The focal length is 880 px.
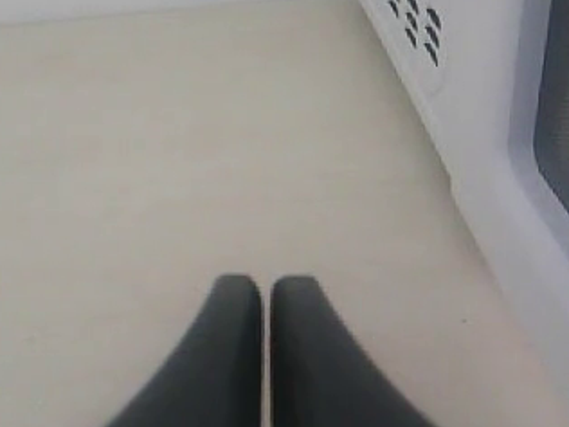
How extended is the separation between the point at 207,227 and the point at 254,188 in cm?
4.1

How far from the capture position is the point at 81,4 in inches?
24.76

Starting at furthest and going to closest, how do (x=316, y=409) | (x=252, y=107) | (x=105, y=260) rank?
(x=252, y=107), (x=105, y=260), (x=316, y=409)

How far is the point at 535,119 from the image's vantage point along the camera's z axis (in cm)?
35.1

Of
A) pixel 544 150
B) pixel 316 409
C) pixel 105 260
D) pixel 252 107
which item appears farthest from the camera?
pixel 252 107

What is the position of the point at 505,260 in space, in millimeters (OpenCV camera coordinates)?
(93, 19, 379)

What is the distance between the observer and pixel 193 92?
56.3cm

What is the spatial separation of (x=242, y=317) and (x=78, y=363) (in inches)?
11.63

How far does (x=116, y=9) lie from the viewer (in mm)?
636

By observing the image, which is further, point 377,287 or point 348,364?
point 377,287

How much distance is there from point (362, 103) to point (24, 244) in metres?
0.218

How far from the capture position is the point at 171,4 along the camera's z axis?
25.16 inches

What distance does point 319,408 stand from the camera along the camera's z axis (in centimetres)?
8.2

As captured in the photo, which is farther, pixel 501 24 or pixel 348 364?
pixel 501 24

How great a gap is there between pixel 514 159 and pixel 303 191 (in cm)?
14.0

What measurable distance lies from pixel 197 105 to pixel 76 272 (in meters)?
0.160

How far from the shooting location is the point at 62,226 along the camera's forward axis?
0.456m

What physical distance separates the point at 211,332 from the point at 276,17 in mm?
573

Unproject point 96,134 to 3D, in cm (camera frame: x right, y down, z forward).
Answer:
(-11.3, -4.7, 52.7)

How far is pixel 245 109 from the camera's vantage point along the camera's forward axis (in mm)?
543

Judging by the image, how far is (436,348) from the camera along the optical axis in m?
0.379

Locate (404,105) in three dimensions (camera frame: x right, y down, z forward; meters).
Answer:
(0.073, -0.066, 0.537)

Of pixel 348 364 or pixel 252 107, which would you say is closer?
pixel 348 364
